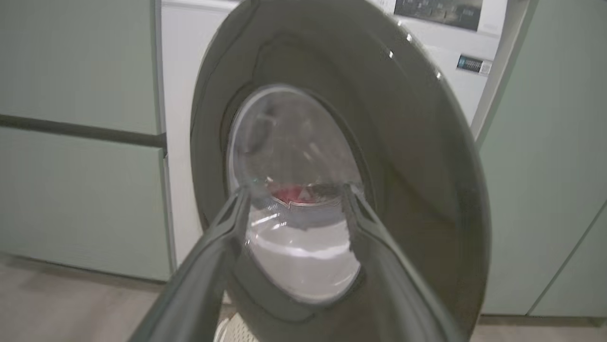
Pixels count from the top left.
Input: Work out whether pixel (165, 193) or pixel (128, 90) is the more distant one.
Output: Pixel (165, 193)
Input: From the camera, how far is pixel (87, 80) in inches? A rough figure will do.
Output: Approximately 17 inches
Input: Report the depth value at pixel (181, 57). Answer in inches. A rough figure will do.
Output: Approximately 16 inches
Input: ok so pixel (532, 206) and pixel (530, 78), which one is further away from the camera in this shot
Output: Pixel (532, 206)
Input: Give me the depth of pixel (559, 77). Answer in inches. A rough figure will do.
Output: Approximately 17 inches
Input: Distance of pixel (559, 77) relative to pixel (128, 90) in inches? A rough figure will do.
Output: Approximately 33 inches
